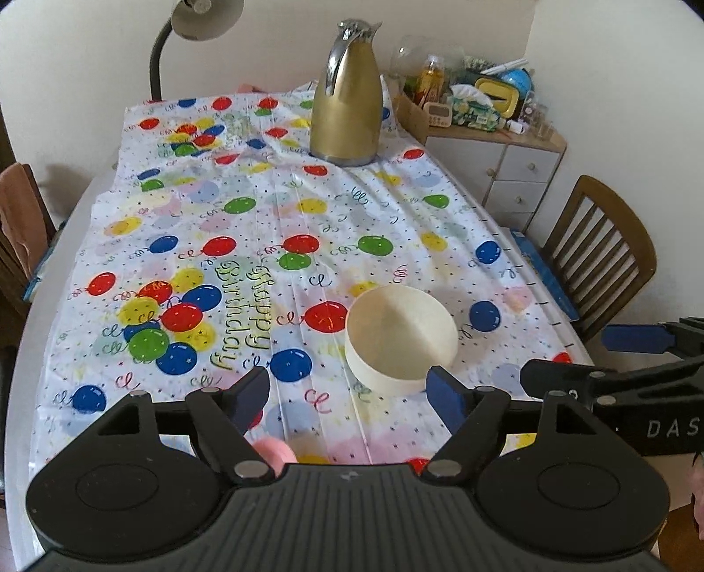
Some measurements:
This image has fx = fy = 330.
Tell me the distance from the viewpoint to point (x=457, y=436).
(A) 7.2 centimetres
(B) 27.0 centimetres
(C) 52.5 centimetres
(D) 13.9 centimetres
A
depth from camera for point (x=550, y=46)
(A) 50.2 centimetres
(B) 78.2 centimetres
B
Point (x=314, y=142) from point (x=550, y=46), distance?
(A) 27.1 centimetres
(B) 103.4 centimetres
(C) 52.9 centimetres
B
Of the two, point (x=397, y=352) and point (x=627, y=282), which is closest to the camera?
(A) point (x=627, y=282)
(B) point (x=397, y=352)
B
Point (x=377, y=456) is how far from the camera?
(A) 28.2 centimetres
(B) 16.5 centimetres
(C) 48.1 centimetres
(D) 9.7 centimetres
A
